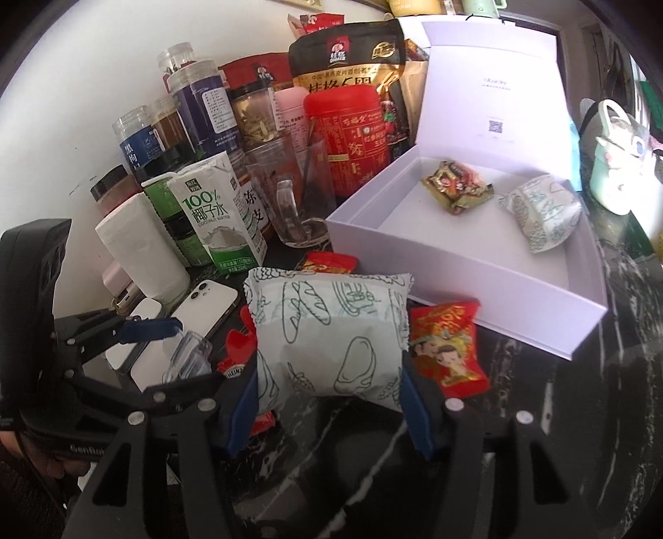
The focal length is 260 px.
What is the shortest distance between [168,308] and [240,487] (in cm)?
22.0

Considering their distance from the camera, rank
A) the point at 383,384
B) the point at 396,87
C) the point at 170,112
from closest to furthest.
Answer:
the point at 383,384 < the point at 170,112 < the point at 396,87

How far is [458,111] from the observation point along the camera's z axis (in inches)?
10.13

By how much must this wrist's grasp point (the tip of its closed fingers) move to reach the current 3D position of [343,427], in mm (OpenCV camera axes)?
(8, 52, 14)

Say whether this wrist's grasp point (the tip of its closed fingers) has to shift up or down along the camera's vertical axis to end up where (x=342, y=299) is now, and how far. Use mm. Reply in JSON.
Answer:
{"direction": "up", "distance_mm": 31}

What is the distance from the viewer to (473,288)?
151mm

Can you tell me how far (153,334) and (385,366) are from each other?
0.595ft

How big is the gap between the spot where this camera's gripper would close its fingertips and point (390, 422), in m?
0.061

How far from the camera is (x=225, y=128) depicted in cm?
21.6

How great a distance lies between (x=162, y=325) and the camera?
17.5 cm

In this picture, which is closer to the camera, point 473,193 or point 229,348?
point 229,348

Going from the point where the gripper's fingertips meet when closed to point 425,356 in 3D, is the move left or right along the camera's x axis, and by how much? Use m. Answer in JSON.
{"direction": "right", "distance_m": 0.058}

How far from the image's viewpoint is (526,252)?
0.197 metres

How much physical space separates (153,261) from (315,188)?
0.637 feet

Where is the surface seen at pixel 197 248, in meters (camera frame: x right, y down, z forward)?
(-0.161, -0.048, 0.281)

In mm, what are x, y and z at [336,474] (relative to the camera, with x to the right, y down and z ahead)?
(5, 112, 122)

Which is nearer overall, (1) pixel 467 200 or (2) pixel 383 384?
(2) pixel 383 384

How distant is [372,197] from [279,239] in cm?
12.5

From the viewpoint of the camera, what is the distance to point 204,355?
157 mm

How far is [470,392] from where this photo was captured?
4.61 inches

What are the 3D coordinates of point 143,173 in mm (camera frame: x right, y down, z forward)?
(-203, -125, 203)

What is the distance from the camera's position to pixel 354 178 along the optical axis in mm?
307

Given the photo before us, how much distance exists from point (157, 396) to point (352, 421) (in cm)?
11.5

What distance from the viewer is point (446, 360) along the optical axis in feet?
0.433

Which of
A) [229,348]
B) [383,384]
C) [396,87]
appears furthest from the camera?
[396,87]

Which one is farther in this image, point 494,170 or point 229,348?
point 494,170

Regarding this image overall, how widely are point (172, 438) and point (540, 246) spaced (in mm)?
295
